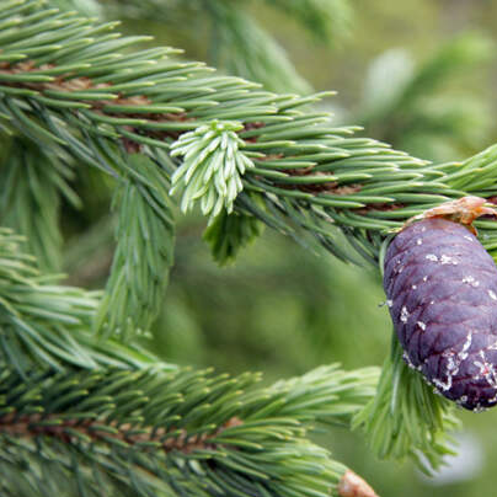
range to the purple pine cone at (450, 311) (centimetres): 21.4
